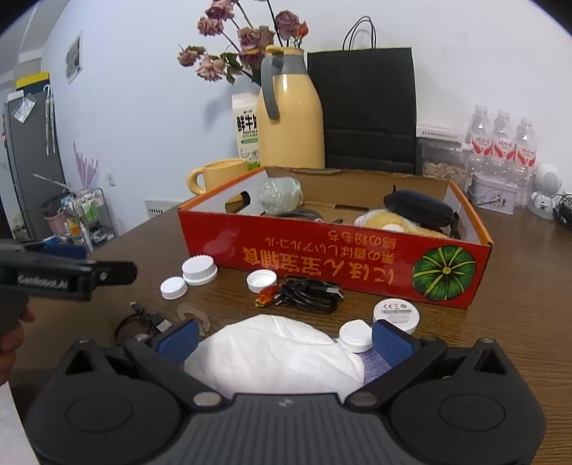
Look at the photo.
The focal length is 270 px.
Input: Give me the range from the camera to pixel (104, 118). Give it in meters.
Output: Estimated at 1.111m.
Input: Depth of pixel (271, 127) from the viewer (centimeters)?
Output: Depth: 46.2cm.
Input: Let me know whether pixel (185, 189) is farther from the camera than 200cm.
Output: No.
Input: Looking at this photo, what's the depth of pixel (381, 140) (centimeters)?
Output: Close to 50.6cm.
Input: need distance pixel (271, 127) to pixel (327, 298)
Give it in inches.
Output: About 14.6in.
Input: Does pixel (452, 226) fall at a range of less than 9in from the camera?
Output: No.
